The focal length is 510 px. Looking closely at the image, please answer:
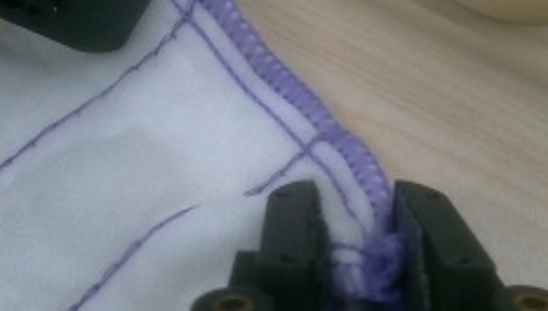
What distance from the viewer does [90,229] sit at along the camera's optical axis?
0.104m

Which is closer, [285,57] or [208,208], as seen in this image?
[208,208]

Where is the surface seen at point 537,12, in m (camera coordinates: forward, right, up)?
(0.122, 0.064, 0.034)

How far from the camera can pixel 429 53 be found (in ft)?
0.422

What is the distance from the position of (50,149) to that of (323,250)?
0.069m

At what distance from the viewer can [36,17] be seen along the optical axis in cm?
12.1

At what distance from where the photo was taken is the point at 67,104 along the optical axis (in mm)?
122

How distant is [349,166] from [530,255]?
45 mm

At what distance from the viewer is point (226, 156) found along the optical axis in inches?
4.14

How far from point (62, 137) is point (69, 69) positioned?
0.060 feet

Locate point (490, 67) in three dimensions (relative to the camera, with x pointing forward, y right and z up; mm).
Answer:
(124, 53, 22)

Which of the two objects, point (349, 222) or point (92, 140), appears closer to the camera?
point (349, 222)

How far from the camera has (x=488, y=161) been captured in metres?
0.115

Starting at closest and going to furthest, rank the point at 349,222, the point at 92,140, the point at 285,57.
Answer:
1. the point at 349,222
2. the point at 92,140
3. the point at 285,57

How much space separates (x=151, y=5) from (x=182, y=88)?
0.023 metres

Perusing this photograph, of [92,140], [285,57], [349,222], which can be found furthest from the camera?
[285,57]

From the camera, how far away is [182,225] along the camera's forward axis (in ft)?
0.327

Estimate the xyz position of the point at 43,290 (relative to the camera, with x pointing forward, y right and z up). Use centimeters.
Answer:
(10.2, -4.6, -2.7)

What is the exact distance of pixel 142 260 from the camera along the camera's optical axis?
3.92 inches

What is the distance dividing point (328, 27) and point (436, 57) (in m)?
0.030

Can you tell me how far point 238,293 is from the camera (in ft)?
0.224

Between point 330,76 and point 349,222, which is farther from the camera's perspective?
point 330,76

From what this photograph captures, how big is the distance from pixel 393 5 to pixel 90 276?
99mm
